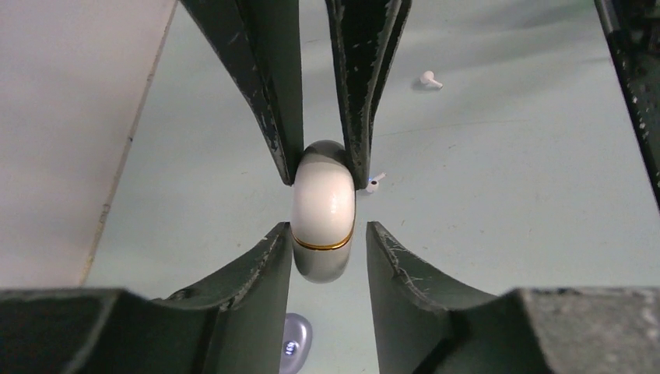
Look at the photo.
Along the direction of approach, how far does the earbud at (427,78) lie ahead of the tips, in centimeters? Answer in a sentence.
Only counting the approach direction, the earbud at (427,78) is forward of the fingertip plane by 30.9cm.
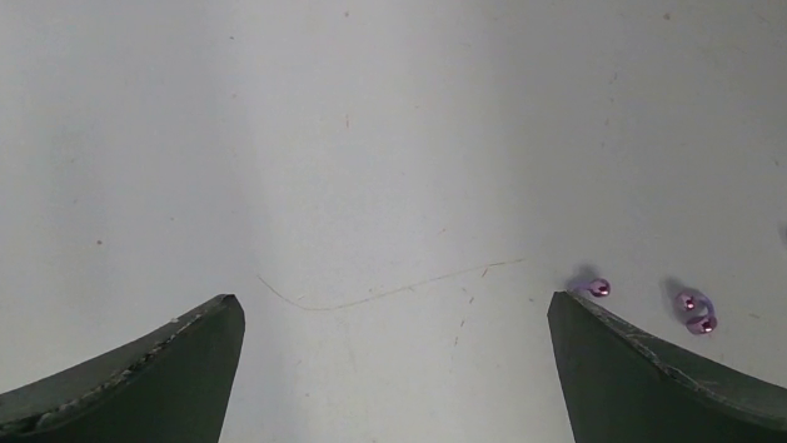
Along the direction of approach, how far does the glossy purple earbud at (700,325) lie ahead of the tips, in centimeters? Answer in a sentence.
Only counting the approach direction, the glossy purple earbud at (700,325) is forward of the fingertip plane by 9.9cm.
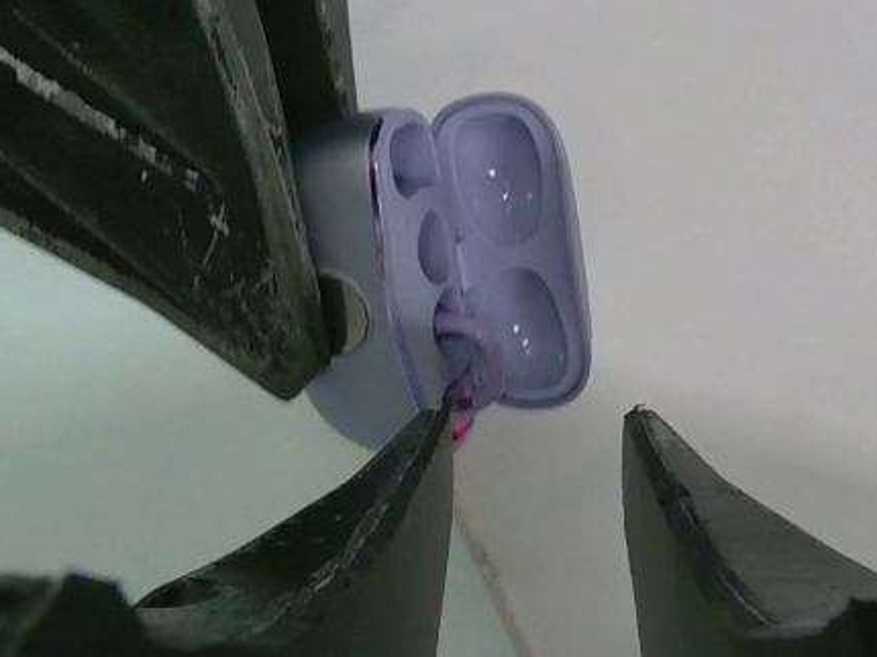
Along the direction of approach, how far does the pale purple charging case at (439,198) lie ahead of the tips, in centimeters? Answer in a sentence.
Only counting the approach direction, the pale purple charging case at (439,198) is forward of the fingertip plane by 3.5cm.
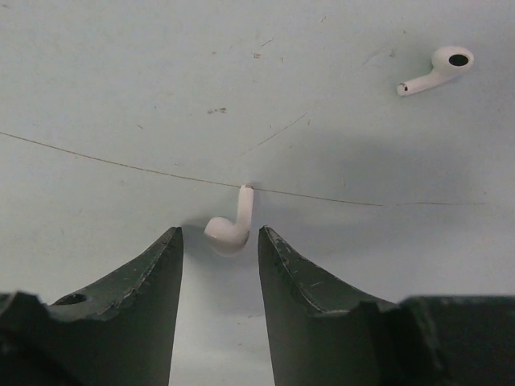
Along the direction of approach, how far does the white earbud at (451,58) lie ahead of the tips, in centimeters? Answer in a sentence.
Only counting the approach direction, the white earbud at (451,58) is forward of the fingertip plane by 5.8cm.
